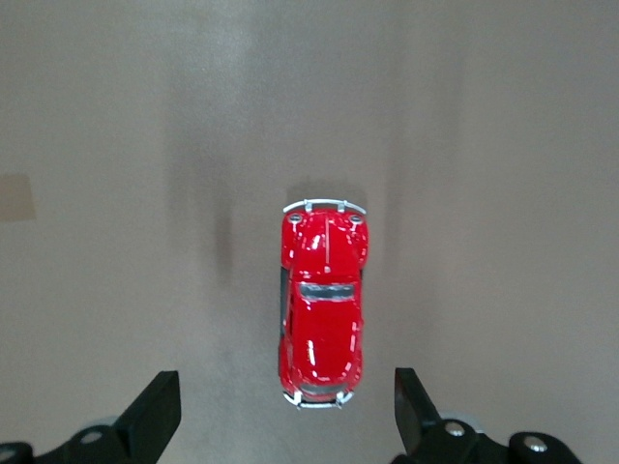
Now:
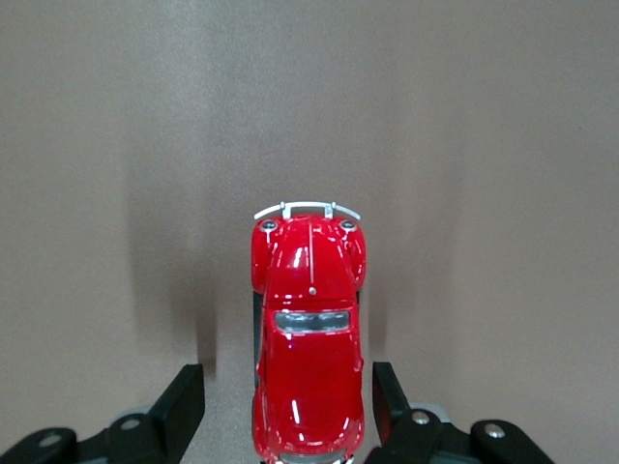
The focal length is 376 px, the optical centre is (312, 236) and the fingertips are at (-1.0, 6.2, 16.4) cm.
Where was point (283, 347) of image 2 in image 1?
[304, 309]
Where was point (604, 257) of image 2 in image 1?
[564, 245]
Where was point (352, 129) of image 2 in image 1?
[362, 138]
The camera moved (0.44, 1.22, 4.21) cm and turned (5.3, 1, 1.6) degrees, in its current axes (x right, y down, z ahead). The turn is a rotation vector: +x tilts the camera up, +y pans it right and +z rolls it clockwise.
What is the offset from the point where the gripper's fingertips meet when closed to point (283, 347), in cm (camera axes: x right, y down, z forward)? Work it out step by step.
In image 1: (304, 309)
Lens distortion: small
With the camera's turn undone = (304, 309) rotated by (-5.3, -1, -1.6) degrees = (300, 346)
Parallax in x = 300 - 283 = 17 px
Pixels from centre = 300 - 312 = -12 px
Depth = (focal length · move right - pixels from centre · move ahead) / parallax = (376 · 0.44 - (-12) · 4.21) / 17 = (165.44 - (-50.52)) / 17 = 215.96 / 17 = 12.7 cm
Right of the camera = (x - centre x) · depth / focal length = (283 - 312) · 12.7 / 376 = -1.0 cm
Down from the camera = (y - centre y) · depth / focal length = (347 - 236) · 12.7 / 376 = 3.7 cm
From the fingertips = (right, down, depth) - fingertips = (-1.0, 3.7, 12.7) - (-1.0, 6.2, 16.4) = (0.0, -2.5, -3.7) cm
Between the fingers? no
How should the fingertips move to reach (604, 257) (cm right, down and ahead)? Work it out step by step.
In image 1: (564, 245)
Lens distortion: small
With the camera's turn undone = (564, 245) rotated by (-5.3, -1, -1.6) degrees = (557, 273)
Parallax in x = 557 - 604 = -47 px
Pixels from centre = 557 - 312 = 245 px
Depth = (focal length · move right - pixels from centre · move ahead) / parallax = (376 · 0.44 - 245 · 4.21) / (-47) = (165.44 - 1031.45) / (-47) = -866.01 / (-47) = 18.4 cm
Right of the camera ≈ 14.5 cm
Down from the camera ≈ 1.1 cm
From the fingertips = (right, down, depth) - fingertips = (14.5, 1.1, 18.4) - (-1.0, 6.2, 16.4) = (15.5, -5.1, 2.0) cm
Between the fingers? no
